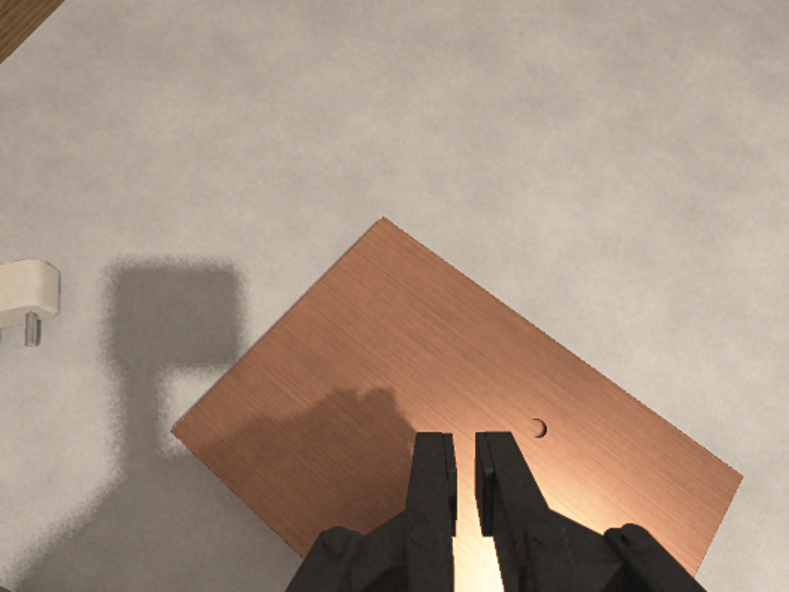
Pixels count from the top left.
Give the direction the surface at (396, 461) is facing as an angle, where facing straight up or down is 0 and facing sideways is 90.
0 degrees

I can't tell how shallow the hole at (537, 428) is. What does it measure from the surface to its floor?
0.4 centimetres

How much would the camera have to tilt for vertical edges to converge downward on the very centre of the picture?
24 degrees

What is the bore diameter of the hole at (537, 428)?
0.9 centimetres

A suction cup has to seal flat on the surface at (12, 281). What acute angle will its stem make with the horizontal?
90 degrees

